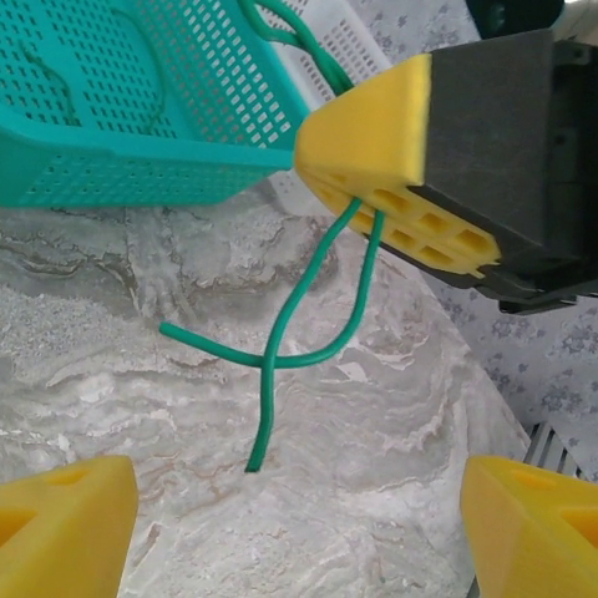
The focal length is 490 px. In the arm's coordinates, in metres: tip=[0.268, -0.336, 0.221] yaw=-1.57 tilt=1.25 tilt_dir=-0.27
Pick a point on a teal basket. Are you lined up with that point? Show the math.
Teal basket: pixel (99, 187)
Where the gripper would land, going straight down: below the picture
Error right in the picture ~ -0.040 m
Error up in the picture ~ 0.221 m
Picture right, in the arm's axes = (cos(yaw), sin(yaw)) = (cos(-1.57), sin(-1.57)) = (0.001, -1.000)
Picture up, in the arm's axes = (-sin(yaw), cos(yaw)) = (1.000, 0.001)
Move = error right * picture right + error up * picture up = -0.040 * (0.001, -1.000) + 0.221 * (1.000, 0.001) = (0.221, 0.040) m
Goal = tip + move = (0.268, -0.336) + (0.221, 0.040) = (0.489, -0.296) m
Distance to move = sqrt(0.221**2 + 0.040**2) = 0.225 m
Lined up (within 0.02 m)? 0.225 >= 0.02, so no
